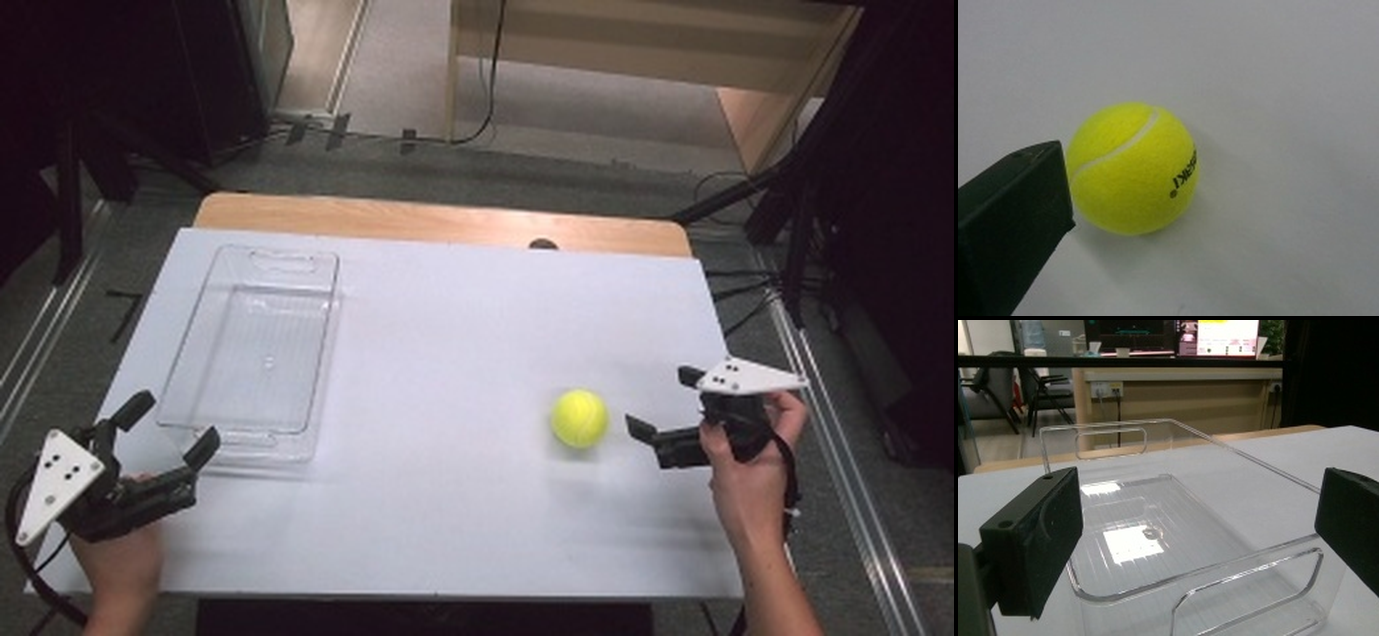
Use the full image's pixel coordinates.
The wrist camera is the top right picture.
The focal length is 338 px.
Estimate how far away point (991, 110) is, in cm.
23.9
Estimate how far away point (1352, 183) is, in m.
0.205
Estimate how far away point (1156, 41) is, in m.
0.285
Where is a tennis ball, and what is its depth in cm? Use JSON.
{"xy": [1133, 167], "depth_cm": 14.6}
